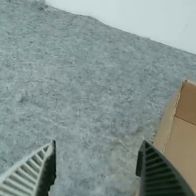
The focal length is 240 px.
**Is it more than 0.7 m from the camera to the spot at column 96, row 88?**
No

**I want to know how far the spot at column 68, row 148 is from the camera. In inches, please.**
The camera sees the spot at column 68, row 148 at a depth of 10.5 in.

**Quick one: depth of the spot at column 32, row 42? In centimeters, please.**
Relative to the camera, the spot at column 32, row 42 sits at a depth of 38.8 cm.

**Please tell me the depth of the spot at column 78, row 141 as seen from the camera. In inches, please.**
From where the picture was taken, the spot at column 78, row 141 is about 10.9 in away.

